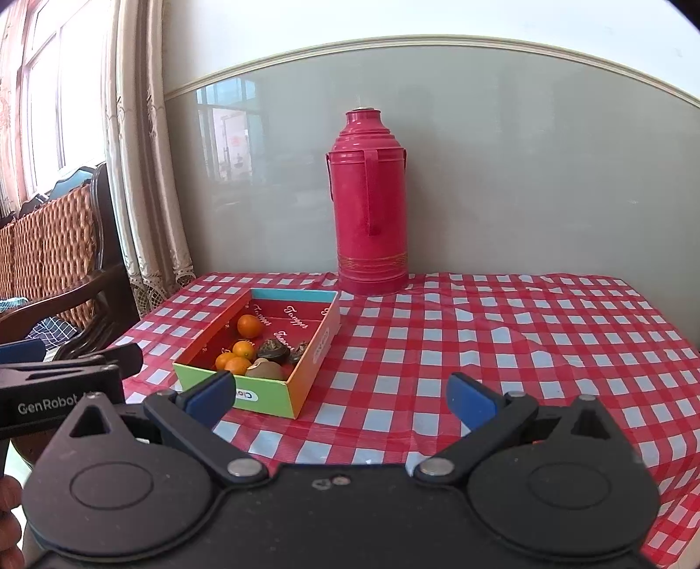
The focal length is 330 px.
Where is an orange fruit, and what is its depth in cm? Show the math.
Position in the image: (249, 327)
Opposite edges: (239, 317), (258, 336)
Size in pixels = √((258 - 239)² + (336 - 317)²) = 27 px
Actual size ≈ 4.2 cm
Distance = focal length × actual size / size in pixels = 330 × 4.2 / 27 = 51.3 cm
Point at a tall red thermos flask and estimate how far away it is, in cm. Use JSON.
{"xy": [365, 159], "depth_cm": 50.8}
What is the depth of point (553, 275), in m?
0.65
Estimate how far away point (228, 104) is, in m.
0.69
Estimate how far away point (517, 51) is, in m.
0.48
